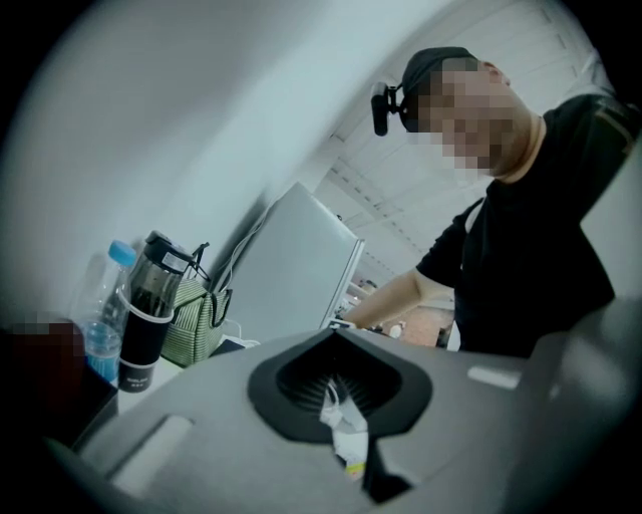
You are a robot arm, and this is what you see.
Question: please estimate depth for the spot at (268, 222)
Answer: 61.1 cm.

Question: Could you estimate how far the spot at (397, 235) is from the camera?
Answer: 266.3 cm.

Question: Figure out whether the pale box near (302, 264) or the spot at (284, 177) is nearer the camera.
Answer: The pale box near (302, 264).

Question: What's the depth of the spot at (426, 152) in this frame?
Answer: 127.8 cm.

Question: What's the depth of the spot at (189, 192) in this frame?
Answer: 21.0 cm.

